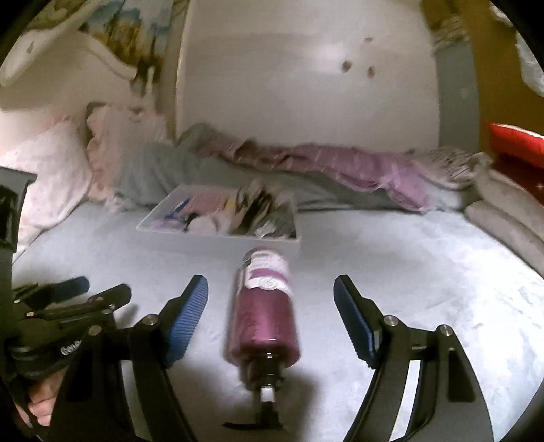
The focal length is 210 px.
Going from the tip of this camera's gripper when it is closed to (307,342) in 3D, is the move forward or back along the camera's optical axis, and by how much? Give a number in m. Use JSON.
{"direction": "forward", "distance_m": 0.045}

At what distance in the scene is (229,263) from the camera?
292 millimetres

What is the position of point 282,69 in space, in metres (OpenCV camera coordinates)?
(0.079, -0.943, 1.025)

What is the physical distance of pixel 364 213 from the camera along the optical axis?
20.06 inches

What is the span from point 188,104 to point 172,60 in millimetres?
386

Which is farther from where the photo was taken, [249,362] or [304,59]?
[304,59]

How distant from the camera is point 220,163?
1.608ft

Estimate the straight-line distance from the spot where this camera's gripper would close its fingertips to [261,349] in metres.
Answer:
0.053

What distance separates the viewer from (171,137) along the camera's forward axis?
1.167 metres

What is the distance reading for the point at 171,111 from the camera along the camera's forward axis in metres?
1.129

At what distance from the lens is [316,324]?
195 mm

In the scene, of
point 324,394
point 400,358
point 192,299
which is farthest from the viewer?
point 324,394

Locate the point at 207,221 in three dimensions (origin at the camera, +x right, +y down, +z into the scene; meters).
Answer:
(-0.098, -0.004, 0.324)

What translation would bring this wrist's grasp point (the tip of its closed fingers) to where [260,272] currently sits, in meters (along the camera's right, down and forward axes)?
(-0.010, 0.010, 0.072)

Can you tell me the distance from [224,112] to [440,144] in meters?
1.565

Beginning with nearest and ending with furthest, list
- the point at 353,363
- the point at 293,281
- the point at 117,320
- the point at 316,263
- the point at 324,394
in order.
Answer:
the point at 324,394
the point at 353,363
the point at 117,320
the point at 293,281
the point at 316,263

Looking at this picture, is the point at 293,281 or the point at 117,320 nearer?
the point at 117,320

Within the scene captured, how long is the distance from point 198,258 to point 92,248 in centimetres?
23.1

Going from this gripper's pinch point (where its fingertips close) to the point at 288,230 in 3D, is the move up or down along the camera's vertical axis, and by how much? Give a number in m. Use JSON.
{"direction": "up", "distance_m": 0.027}

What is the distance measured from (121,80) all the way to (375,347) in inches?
52.32

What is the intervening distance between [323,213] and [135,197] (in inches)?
19.07

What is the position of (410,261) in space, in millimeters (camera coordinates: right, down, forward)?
(238, 64, 292)

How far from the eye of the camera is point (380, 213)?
20.18 inches

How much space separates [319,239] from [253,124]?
3.454 ft

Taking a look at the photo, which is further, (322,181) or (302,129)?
(302,129)

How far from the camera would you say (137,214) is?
1.479 feet

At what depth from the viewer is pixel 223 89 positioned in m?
1.092
